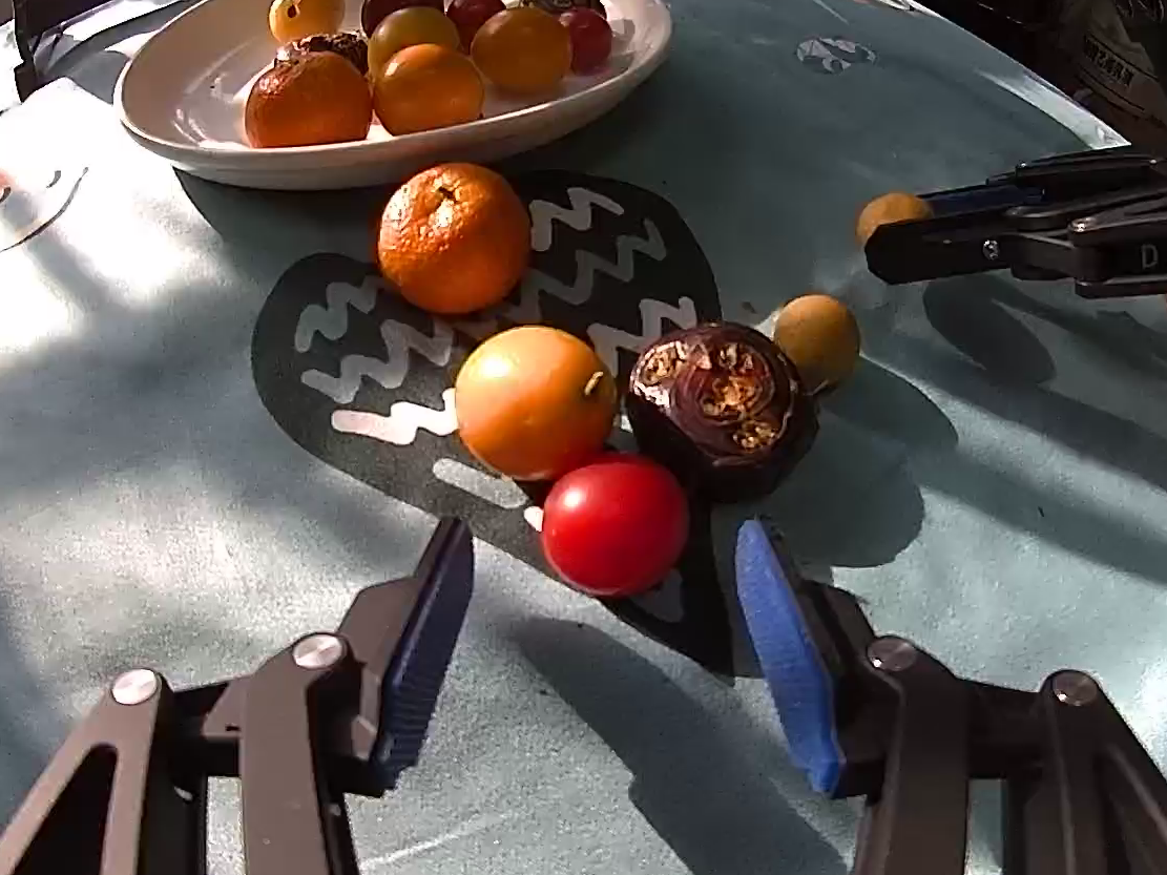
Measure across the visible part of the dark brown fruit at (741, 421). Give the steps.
True size ≈ 4.5 cm
Edges: (646, 350), (796, 462)
Apparent size = √((796 − 646)² + (462 − 350)²) = 187 px
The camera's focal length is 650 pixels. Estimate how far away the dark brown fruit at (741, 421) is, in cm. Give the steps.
Depth = focal length × true size ÷ apparent size = 650 × 4.5 ÷ 187 = 15.6 cm
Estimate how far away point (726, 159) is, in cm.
24.9
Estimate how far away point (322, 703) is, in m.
0.066
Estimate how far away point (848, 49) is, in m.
0.313
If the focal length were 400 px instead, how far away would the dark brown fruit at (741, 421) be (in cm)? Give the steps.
Depth = focal length × true size ÷ apparent size = 400 × 4.5 ÷ 187 = 9.6 cm
